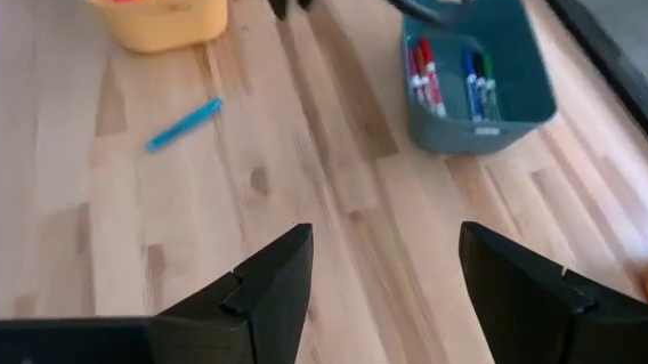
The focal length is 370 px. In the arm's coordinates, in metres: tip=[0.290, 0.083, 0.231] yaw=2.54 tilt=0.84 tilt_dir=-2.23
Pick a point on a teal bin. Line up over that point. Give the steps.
Teal bin: pixel (475, 59)
Spot straight below the gripper: (350, 323)
Error right in the picture ≈ 0.157 m
Error up in the picture ≈ 0.317 m
Picture right, in the arm's axes = (cos(yaw), sin(yaw)) = (cos(2.54), sin(2.54)) = (-0.824, 0.566)
Picture up, in the arm's axes = (-sin(yaw), cos(yaw)) = (-0.566, -0.824)
Move = error right × picture right + error up × picture up = 0.157 × (-0.824, 0.566) + 0.317 × (-0.566, -0.824) = (-0.309, -0.172) m
Goal = tip + move = (0.290, 0.083) + (-0.309, -0.172) = (-0.019, -0.089) m
Length of the move = √((-0.309)² + (-0.172)²) = 0.354 m
Lined up already (within 0.02 m)? 0.354 ≥ 0.02, so no
